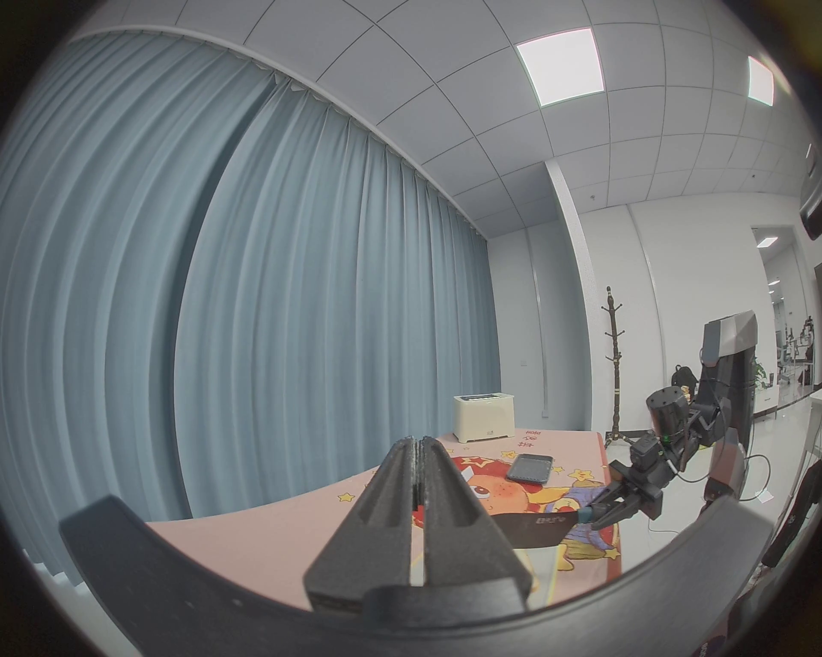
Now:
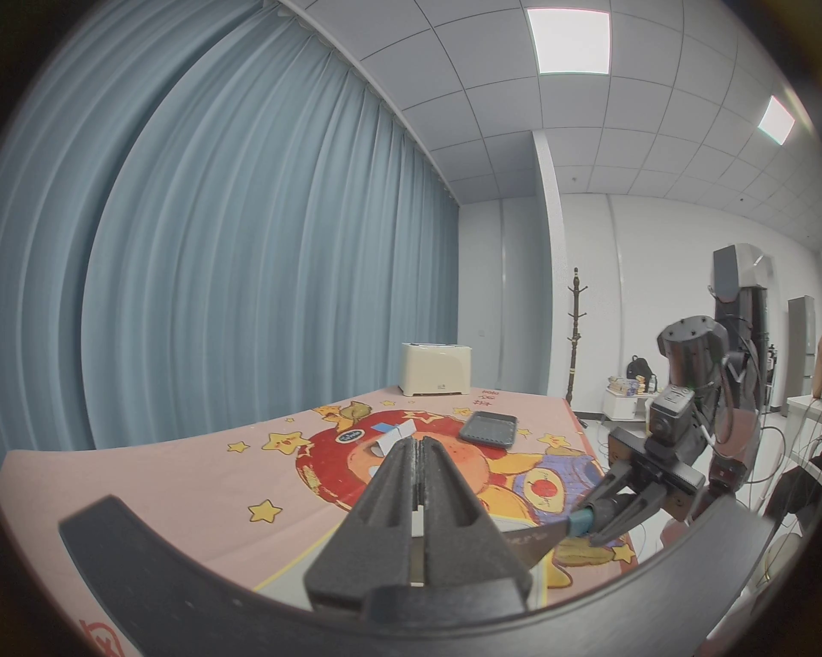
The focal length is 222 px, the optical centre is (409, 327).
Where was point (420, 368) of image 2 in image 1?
[471, 418]
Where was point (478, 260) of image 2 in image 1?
[511, 291]
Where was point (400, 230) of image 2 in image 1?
[436, 279]
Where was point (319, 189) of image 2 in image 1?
[363, 258]
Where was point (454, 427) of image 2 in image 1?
[503, 468]
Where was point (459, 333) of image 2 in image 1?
[502, 365]
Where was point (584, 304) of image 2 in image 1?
[620, 322]
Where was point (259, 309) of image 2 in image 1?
[326, 373]
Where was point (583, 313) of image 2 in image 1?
[621, 331]
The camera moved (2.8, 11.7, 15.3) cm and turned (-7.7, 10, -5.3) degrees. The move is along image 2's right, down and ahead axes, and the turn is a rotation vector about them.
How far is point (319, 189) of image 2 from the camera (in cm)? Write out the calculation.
In image 1: (363, 258)
Lens distortion: too large to triangulate
Depth by eye ≈ 101.2 cm
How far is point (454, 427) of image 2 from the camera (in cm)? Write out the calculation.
In image 1: (503, 468)
Lens distortion: too large to triangulate
Depth by eye ≈ 45.6 cm
